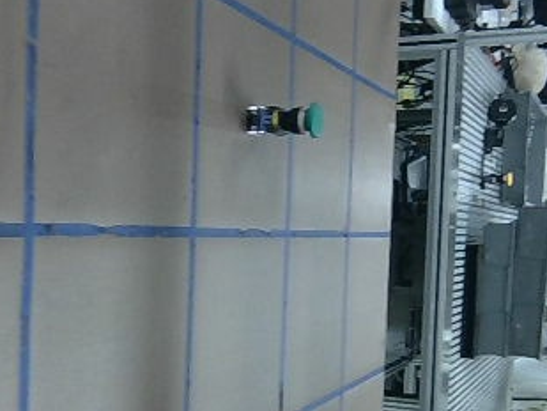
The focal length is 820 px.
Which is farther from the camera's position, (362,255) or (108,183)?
(362,255)

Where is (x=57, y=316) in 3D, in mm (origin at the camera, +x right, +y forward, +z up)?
(-164, 617, -84)

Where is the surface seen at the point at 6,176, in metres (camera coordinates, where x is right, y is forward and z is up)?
(-0.184, 0.568, 0.020)

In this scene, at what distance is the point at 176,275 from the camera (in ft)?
2.555

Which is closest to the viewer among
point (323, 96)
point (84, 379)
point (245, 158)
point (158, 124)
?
point (84, 379)

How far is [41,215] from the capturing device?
603 mm

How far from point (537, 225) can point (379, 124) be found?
977mm

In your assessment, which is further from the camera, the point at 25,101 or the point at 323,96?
the point at 323,96

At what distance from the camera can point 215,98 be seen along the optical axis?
85.1cm

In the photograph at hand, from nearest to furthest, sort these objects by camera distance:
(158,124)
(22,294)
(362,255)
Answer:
(22,294) < (158,124) < (362,255)

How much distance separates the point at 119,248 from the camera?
27.33 inches

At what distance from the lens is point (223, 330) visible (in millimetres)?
875

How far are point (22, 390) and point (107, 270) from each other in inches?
5.22

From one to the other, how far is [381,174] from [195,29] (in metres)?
0.661

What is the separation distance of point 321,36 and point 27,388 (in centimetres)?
69.0

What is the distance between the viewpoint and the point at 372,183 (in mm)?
1364

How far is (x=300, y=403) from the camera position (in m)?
1.084

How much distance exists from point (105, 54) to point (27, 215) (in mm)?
160

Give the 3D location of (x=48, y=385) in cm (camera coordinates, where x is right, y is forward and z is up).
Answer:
(-16.9, 60.8, -13.5)

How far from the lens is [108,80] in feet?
2.234

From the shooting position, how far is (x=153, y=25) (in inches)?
29.13

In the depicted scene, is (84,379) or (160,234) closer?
(84,379)

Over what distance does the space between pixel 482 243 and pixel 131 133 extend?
1662 mm
